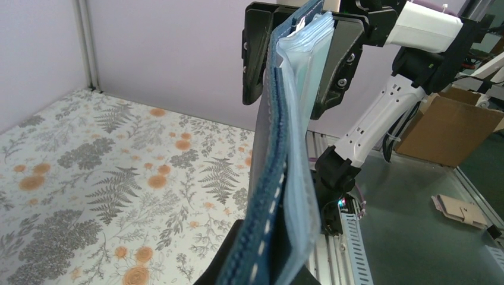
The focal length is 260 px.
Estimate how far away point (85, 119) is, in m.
0.70
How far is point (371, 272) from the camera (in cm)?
51.7
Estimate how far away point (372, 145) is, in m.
0.52
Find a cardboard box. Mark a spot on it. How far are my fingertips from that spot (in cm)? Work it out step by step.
Where the fingertips would meet: pixel (258, 234), depth ≈ 9.5 cm
Cardboard box: pixel (450, 127), depth ≈ 80.7 cm
Ahead = object depth - fingertip depth = 80.7 - 9.5 = 71.2 cm
Right of the fingertips ≈ 62.5 cm
Down from the fingertips ≈ -8.0 cm
Total distance = √(ahead² + right² + down²) = √(71.2² + 62.5² + (-8.0)²) = 95.1 cm
